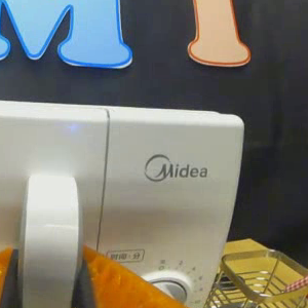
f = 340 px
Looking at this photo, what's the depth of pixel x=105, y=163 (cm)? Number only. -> 13.3
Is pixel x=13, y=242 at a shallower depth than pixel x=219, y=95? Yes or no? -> yes
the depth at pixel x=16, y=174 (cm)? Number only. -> 12.1
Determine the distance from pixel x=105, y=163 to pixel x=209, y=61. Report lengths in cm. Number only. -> 57.6
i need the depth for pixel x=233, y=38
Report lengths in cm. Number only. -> 67.0
